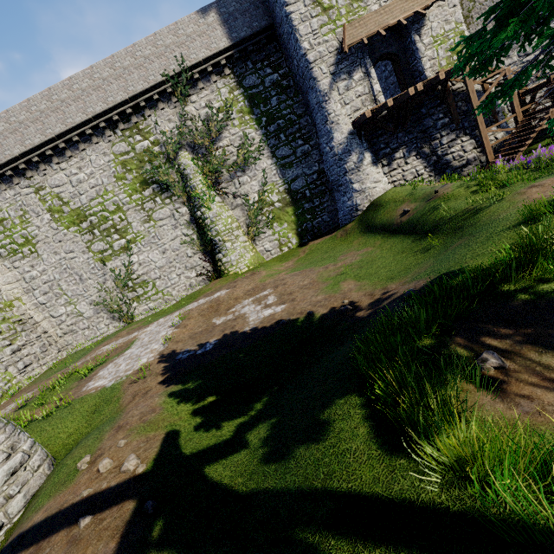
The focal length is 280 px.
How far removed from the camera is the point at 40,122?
58.4 ft

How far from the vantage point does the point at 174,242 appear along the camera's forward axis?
20.6 meters

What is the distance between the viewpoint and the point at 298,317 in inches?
384

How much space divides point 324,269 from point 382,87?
1944 cm

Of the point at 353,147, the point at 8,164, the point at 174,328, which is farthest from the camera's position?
the point at 8,164

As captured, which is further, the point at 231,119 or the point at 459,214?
the point at 231,119

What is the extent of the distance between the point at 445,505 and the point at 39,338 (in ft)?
83.6

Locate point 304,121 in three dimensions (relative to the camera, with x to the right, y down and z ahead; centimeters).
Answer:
(195, -1109, 1977)

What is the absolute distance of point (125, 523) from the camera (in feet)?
13.9

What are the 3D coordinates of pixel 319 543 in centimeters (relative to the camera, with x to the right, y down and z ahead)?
(39, 242, 252)

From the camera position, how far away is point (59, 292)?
2052 centimetres

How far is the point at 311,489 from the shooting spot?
3113mm

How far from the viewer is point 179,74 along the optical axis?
18.0 metres

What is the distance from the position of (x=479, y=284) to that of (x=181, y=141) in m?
20.0

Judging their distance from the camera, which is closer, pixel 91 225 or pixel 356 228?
pixel 356 228

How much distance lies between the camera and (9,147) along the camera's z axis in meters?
17.9

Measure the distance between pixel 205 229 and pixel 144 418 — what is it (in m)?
14.6

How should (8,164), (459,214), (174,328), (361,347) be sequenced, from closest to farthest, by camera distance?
1. (361,347)
2. (459,214)
3. (174,328)
4. (8,164)

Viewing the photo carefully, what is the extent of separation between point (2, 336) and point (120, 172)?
42.3 ft

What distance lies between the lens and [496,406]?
3.09 metres

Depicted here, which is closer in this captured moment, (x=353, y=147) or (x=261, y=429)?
(x=261, y=429)

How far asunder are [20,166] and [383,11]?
967 inches

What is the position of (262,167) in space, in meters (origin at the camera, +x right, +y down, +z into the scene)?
(-1.04, -7.95, 20.11)
